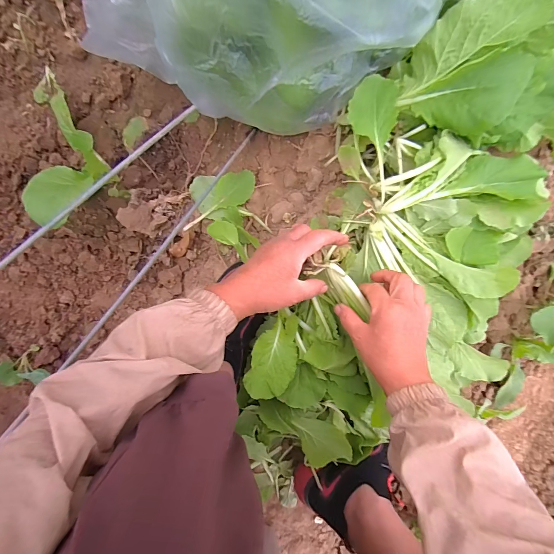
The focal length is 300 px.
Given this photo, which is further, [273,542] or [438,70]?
[273,542]

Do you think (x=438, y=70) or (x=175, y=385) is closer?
(x=175, y=385)

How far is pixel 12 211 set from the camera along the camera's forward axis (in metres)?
0.516

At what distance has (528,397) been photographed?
2.060ft

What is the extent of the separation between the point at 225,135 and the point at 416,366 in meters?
0.437

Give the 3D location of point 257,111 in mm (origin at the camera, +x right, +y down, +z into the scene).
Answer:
(-26, -222, 407)

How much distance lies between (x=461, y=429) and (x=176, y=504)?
220mm

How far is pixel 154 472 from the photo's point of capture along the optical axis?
189mm

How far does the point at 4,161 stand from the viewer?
0.495 meters

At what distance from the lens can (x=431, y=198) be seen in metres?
0.392

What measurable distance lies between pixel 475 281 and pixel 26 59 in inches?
28.92

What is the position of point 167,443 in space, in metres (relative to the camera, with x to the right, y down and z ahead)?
(-0.078, 0.118, 0.216)

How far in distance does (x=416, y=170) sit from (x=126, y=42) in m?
0.380

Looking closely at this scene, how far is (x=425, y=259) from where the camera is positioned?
0.401 meters

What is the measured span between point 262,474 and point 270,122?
567 mm

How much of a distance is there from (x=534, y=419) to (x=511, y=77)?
0.656 metres

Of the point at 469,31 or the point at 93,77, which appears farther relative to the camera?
the point at 93,77

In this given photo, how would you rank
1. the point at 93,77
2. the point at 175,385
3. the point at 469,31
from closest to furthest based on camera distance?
the point at 175,385 → the point at 469,31 → the point at 93,77

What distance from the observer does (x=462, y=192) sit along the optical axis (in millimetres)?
386

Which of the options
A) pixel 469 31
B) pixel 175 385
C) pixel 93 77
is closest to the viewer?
pixel 175 385

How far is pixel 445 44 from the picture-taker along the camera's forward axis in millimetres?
344

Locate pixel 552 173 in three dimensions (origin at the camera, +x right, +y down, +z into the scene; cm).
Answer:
(42.8, -16.0, 47.3)

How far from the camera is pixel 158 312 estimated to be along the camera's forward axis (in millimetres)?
284
